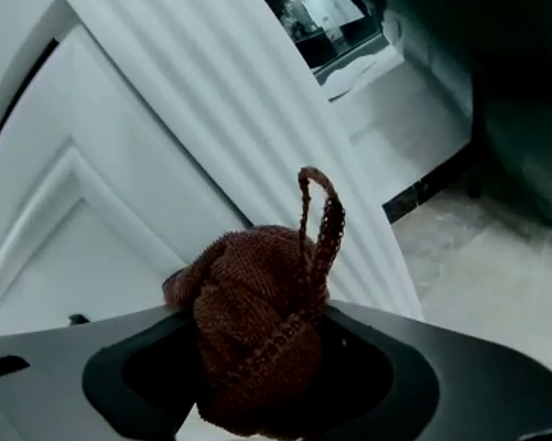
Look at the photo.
The depth at the point at (248, 247) is 9.6 cm.
The direct distance between the point at (469, 219) and the bunched red-brown cloth at (259, 326) works out to 72.3 cm.
The range from the camera to the bunched red-brown cloth at (259, 326) is 8.5 cm.
Given the point at (376, 88) and the point at (250, 327), the farther one from the lens is the point at (376, 88).
The depth at the point at (265, 221) is 9.4 cm.
The distance between the lens and the point at (428, 209) is 65.1 cm.
